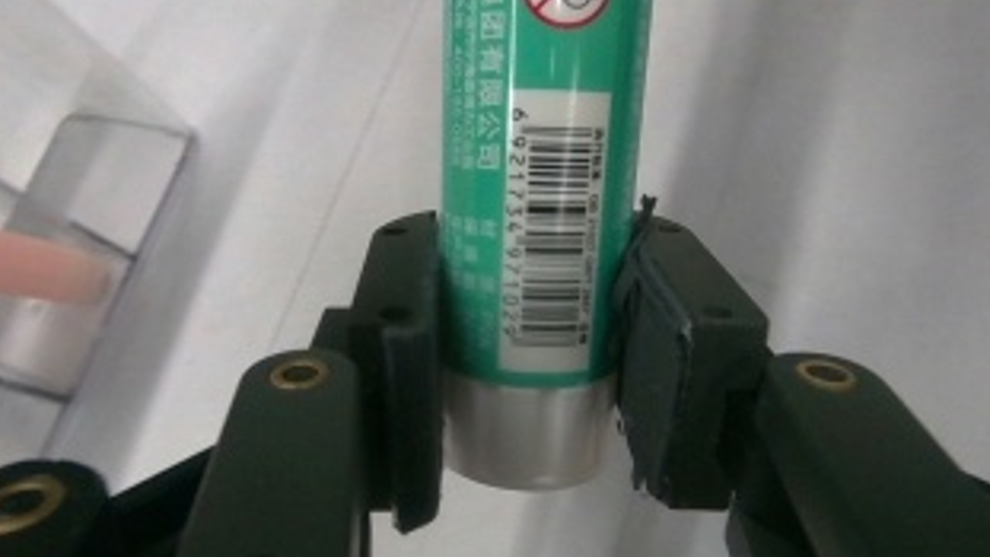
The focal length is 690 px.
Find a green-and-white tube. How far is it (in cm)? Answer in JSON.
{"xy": [545, 11], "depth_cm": 8.3}
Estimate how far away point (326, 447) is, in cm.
6.7
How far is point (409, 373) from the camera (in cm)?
8.2
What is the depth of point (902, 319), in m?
0.129
